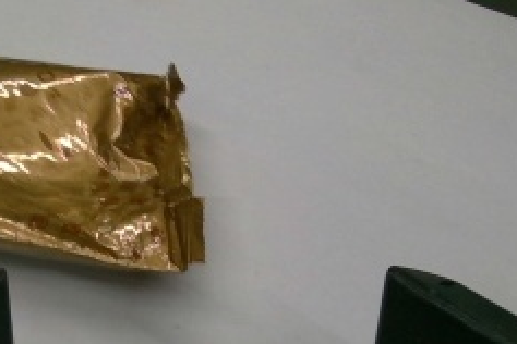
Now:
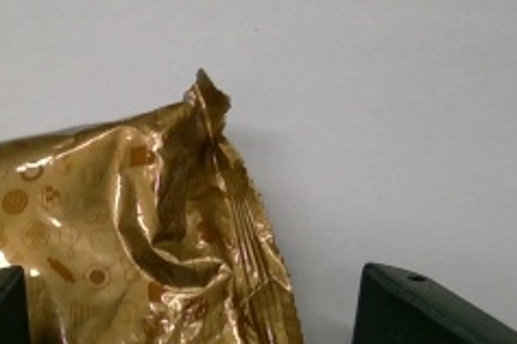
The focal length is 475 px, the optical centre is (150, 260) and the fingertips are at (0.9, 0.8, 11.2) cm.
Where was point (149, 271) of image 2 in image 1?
[105, 159]
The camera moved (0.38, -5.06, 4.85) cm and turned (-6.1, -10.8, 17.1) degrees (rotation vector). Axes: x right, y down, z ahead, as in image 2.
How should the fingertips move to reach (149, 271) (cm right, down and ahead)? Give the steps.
In image 1: (105, 159)
Lens distortion: small
Without the rotation = (105, 159) rotated by (6.1, 10.8, -17.1) degrees = (158, 111)
Shift in y = 111 − 271 = -160 px
Pixels from centre = 111 − 260 = -149 px
Depth = (focal length × move down − pixels from centre × move ahead) ÷ shift = (475 × (-5.06) − (-149) × 4.85) ÷ (-160) = (-2403.5 − (-722.65)) ÷ (-160) = -1680.85 ÷ (-160) = 10.5 cm
Right of the camera = (x − centre x) × depth ÷ focal length = (149 − 150) × 10.5 ÷ 475 = 0.0 cm
Down from the camera = (y − centre y) × depth ÷ focal length = (271 − 260) × 10.5 ÷ 475 = 0.2 cm
Offset = (right, down, depth) − fingertips = (0.0, 0.2, 10.5) − (0.9, 0.8, 11.2) = (-0.9, -0.6, -0.7) cm
Would the fingertips close on that exact spot? yes
